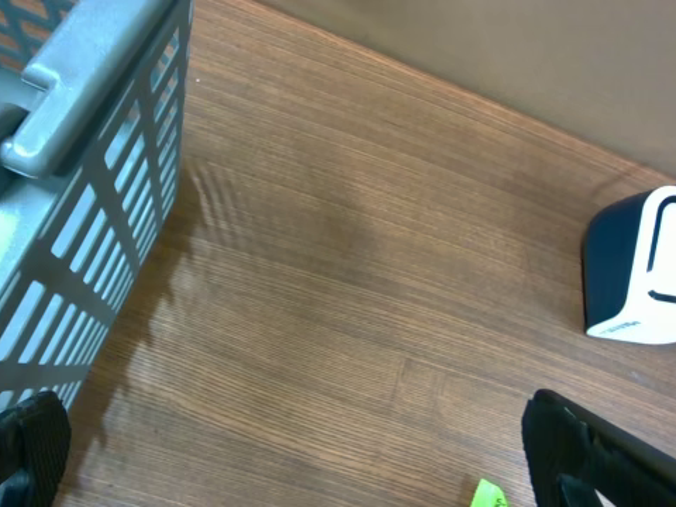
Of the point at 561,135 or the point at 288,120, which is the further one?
the point at 561,135

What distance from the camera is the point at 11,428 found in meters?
0.07

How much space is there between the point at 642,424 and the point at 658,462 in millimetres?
431

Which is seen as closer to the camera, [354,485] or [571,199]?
[354,485]

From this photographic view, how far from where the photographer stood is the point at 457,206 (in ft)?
1.44

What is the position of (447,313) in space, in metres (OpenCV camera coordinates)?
(0.093, 0.052, 0.405)

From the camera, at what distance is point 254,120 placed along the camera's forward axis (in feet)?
1.36

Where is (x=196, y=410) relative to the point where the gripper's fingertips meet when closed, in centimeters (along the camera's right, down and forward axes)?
(-9.7, 8.3, 23.8)

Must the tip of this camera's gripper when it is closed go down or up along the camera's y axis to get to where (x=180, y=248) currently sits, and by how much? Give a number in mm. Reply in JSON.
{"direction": "up", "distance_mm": 38}

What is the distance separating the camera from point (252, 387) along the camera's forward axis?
0.35 m

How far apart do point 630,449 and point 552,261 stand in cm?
40.7

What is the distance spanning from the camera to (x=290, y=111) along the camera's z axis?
42.6 centimetres

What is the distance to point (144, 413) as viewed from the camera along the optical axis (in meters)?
0.32

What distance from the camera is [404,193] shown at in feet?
1.41

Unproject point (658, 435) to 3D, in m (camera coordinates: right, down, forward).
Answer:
(0.279, 0.159, 0.420)

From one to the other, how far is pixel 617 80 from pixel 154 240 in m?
0.42

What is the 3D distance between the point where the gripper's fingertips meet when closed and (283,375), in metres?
0.27

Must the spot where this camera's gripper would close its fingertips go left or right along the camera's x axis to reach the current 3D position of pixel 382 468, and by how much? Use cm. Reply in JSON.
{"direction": "right", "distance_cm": 4.3}

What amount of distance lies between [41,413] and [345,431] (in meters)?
0.30

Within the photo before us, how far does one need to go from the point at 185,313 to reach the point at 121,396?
75mm

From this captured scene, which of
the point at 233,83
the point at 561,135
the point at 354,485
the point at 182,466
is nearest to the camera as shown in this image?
the point at 182,466

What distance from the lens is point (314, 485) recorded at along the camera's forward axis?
1.109 feet

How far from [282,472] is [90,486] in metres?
0.13

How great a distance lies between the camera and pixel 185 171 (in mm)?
384

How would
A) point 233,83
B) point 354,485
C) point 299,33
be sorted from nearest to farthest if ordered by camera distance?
point 354,485 → point 233,83 → point 299,33

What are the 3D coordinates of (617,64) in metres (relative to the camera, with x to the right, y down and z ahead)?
(0.240, -0.164, 0.413)
